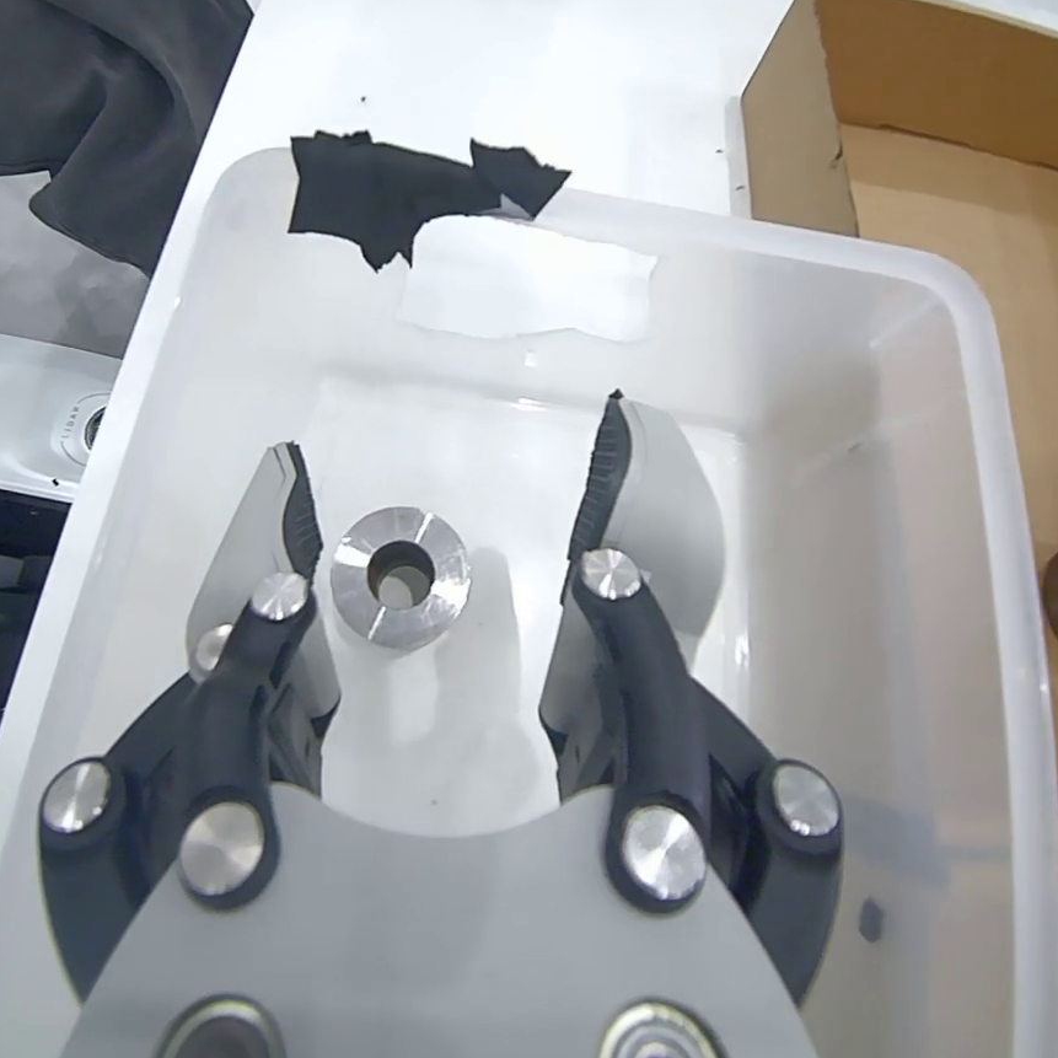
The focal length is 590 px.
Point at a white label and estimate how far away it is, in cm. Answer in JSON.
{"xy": [525, 290], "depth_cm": 17.4}
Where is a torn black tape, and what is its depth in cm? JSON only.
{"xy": [388, 187], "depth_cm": 14.7}
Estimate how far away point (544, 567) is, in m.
0.213
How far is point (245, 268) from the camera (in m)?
0.157
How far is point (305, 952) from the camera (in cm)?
5.0
